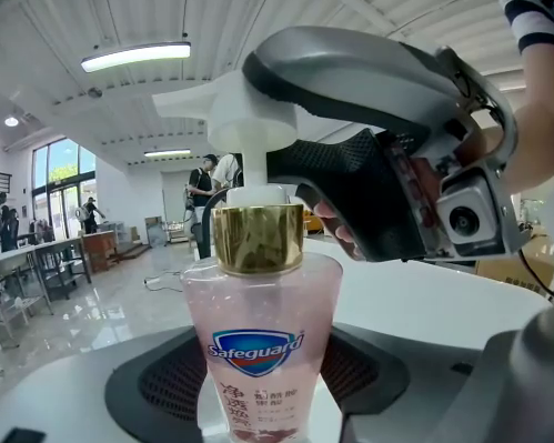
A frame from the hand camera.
Input: Judging from the image, how far is pixel (x=152, y=271) from pixel (x=131, y=312), in metres? Just the number.
Output: 1.32
Input: Estimate how far from the lens pixel (x=114, y=315) is. [metres] Just the number.
Output: 0.98
Input: Based on this photo, what's the distance between pixel (x=194, y=122) and pixel (x=114, y=315), in metres? Just the number.
Output: 3.74
Input: Tell me the distance between the camera and pixel (x=187, y=190). [metres] Just the number.
Output: 2.12
Input: please estimate depth for pixel (x=152, y=271)
[metres] Just the number.
Output: 2.22
Input: Give the depth of pixel (x=128, y=302) relative to the camera. [metres] Just the number.
Output: 1.24
Input: I need to know if pixel (x=131, y=312) is closer than 0.5 meters to the camera. True or false?
Output: false
